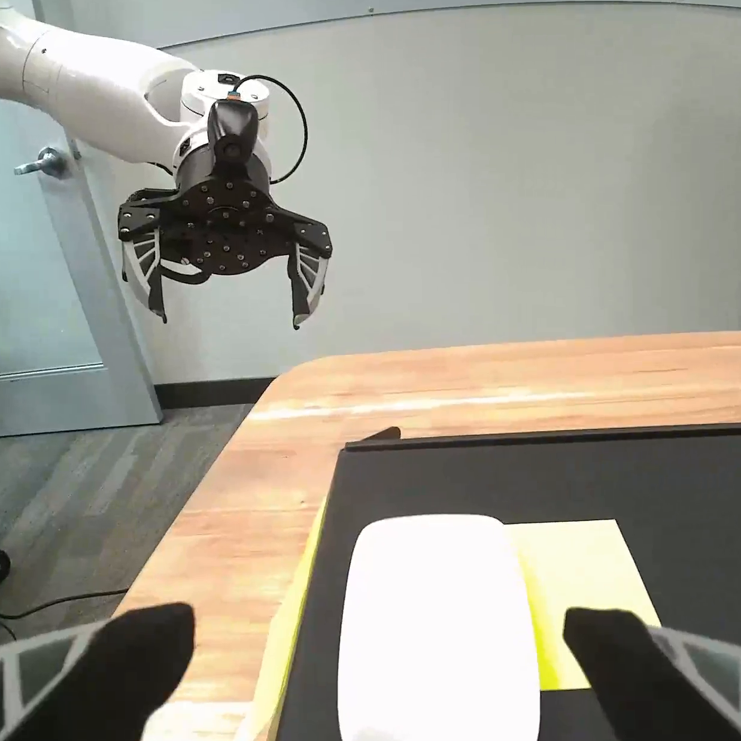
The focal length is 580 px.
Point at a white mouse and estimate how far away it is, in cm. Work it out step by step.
Pixel: (439, 650)
Endpoints: (339, 656), (536, 656)
Size in pixels = 536 - 339 = 197 px
Actual size: about 5.8 cm
Distance from the camera = focal length * actual size / size in pixels = 580 * 5.8 / 197 = 17.1 cm
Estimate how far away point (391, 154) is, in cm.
172.7
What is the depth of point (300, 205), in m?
1.832
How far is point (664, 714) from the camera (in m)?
0.080
